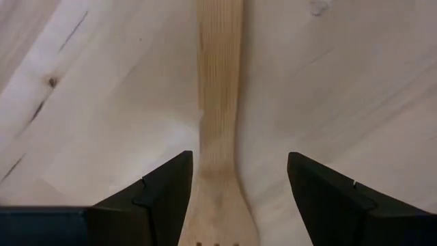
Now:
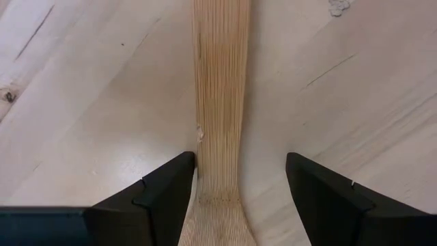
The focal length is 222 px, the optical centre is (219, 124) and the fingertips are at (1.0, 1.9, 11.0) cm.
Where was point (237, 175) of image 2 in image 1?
[233, 152]
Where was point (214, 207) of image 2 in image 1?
[213, 179]
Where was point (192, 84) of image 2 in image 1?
[193, 70]
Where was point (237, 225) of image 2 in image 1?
[234, 198]
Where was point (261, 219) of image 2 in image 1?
[257, 192]
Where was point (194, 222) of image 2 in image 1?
[197, 192]
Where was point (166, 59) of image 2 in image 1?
[173, 50]
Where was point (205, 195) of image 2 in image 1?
[206, 167]
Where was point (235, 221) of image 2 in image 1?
[232, 194]
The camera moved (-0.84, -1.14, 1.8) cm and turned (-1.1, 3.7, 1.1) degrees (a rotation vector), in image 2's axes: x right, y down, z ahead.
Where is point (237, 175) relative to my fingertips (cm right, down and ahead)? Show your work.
Same point in image 1: (233, 152)
Lens distortion: small
Corrected for the turn = (233, 152) rotated by (1.1, -3.7, -1.1) degrees = (219, 147)
Disparity in y = 147 - 175 = -28 px
Pixels from centre = 147 - 124 = 23 px
Depth = (focal length * move down - pixels from centre * move ahead) / disparity = (222 * (-1.14) - 23 * 1.8) / (-28) = (-253.08 - 41.4) / (-28) = -294.48 / (-28) = 10.5 cm
Right of the camera = (x - centre x) * depth / focal length = (237 - 219) * 10.5 / 222 = 0.9 cm
Down from the camera = (y - centre y) * depth / focal length = (175 - 124) * 10.5 / 222 = 2.4 cm
From the fingertips = (right, down, depth) - fingertips = (0.9, 2.4, 10.5) - (1.0, 1.9, 11.0) = (-0.1, 0.5, -0.5) cm
Between the fingers? yes
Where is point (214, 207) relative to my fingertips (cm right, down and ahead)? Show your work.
Same point in image 1: (213, 179)
Lens distortion: small
Corrected for the turn = (213, 179) rotated by (1.1, -3.7, -1.1) degrees = (200, 175)
Disparity in y = 175 - 207 = -32 px
Pixels from centre = 175 - 124 = 51 px
Depth = (focal length * move down - pixels from centre * move ahead) / disparity = (222 * (-1.14) - 51 * 1.8) / (-32) = (-253.08 - 91.8) / (-32) = -344.88 / (-32) = 10.8 cm
Right of the camera = (x - centre x) * depth / focal length = (214 - 219) * 10.8 / 222 = -0.2 cm
Down from the camera = (y - centre y) * depth / focal length = (207 - 124) * 10.8 / 222 = 4.0 cm
From the fingertips = (right, down, depth) - fingertips = (-0.2, 4.0, 10.8) - (1.0, 1.9, 11.0) = (-1.2, 2.1, -0.2) cm
Between the fingers? no
